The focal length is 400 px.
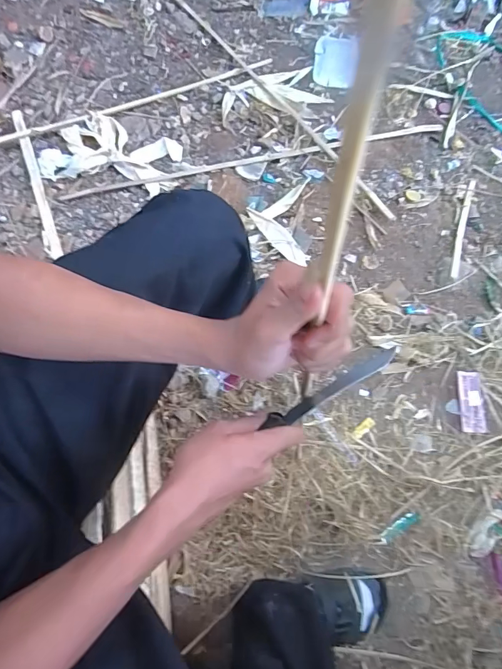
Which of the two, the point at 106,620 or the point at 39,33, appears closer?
the point at 106,620

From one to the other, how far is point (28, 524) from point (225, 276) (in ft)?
0.937

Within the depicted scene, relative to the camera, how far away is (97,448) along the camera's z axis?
1.348 feet

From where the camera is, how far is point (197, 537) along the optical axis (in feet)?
2.364

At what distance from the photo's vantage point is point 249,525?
72.1cm

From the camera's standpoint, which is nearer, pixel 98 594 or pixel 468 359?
pixel 98 594

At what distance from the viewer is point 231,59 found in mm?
1131

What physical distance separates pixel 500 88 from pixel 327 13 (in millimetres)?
541

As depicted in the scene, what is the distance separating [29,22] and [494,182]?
1372 millimetres

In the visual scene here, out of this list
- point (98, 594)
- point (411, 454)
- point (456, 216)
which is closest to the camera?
point (98, 594)

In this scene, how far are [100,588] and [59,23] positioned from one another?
146.8 cm

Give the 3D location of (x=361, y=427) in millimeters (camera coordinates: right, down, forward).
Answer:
(224, 190, 813)

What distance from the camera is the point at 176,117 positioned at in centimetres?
106.3

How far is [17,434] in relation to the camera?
368 mm

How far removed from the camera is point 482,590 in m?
0.720

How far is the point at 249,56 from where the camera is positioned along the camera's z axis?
1.139m

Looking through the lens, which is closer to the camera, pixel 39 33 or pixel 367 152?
pixel 367 152

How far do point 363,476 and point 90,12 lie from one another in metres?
1.456

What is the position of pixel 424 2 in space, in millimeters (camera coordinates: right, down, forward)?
(525, -1006, 1211)

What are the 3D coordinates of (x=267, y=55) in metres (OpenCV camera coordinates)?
(0.048, -0.799, 1.148)

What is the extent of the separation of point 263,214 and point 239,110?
356 millimetres

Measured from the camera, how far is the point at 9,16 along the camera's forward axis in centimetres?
117.0

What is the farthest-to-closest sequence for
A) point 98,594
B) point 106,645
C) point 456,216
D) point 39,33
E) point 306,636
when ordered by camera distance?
point 39,33 → point 456,216 → point 306,636 → point 106,645 → point 98,594
